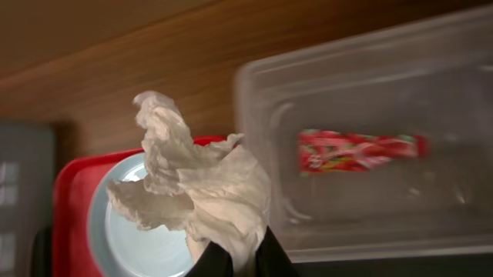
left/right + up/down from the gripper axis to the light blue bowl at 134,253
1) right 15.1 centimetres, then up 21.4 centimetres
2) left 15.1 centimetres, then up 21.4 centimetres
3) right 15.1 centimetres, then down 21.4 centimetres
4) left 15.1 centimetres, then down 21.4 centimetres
4
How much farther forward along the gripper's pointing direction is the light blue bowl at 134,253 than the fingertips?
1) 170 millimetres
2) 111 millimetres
1
